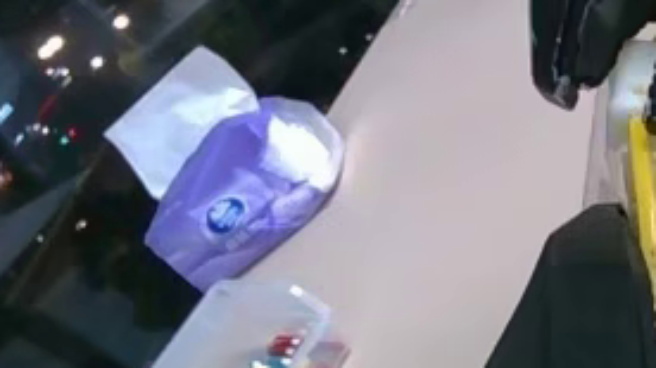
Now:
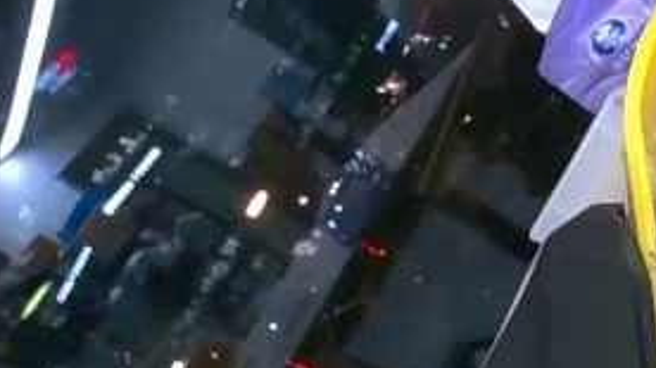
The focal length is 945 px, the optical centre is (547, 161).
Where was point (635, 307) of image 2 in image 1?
on the gripper
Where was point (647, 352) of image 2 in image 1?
on the gripper
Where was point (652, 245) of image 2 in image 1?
on the gripper
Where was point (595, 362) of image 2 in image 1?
on the gripper
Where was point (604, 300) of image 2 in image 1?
on the gripper
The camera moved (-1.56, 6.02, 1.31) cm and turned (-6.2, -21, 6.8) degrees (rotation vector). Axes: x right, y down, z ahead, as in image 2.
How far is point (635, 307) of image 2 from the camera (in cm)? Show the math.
Same point in image 1: it moves with the camera, so can't triangulate
Depth ~ 7.4 cm
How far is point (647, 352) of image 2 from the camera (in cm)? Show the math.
Same point in image 1: it moves with the camera, so can't triangulate
Depth ~ 7.1 cm
